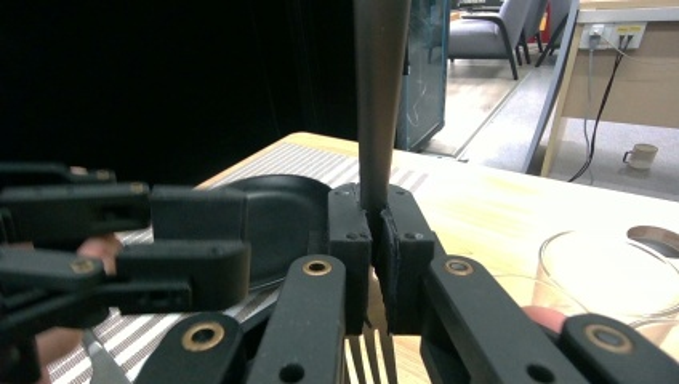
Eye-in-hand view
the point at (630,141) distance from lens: 1.831 m
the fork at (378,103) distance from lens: 0.066 m
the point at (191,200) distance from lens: 0.147 m
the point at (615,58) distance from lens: 1.203 m
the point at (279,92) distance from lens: 1.498 m
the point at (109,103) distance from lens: 0.969 m
